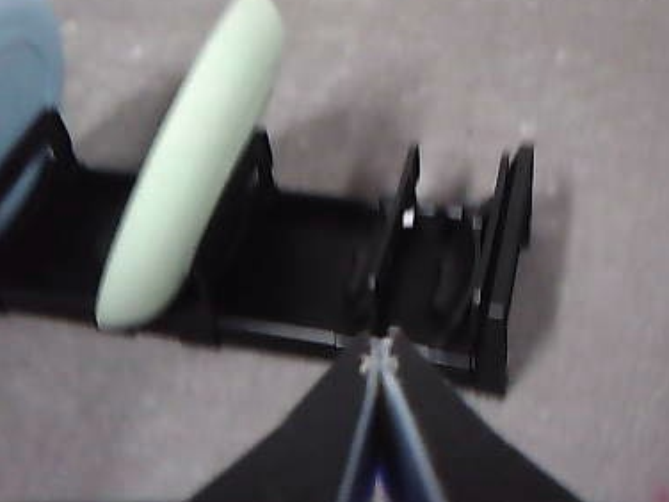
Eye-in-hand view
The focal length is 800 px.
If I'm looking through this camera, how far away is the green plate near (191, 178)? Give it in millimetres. 345
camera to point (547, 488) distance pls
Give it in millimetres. 85
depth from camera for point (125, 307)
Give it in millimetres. 383
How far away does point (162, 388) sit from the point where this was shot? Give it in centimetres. 46.6
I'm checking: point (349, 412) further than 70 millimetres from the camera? Yes
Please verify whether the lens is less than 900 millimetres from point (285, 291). Yes
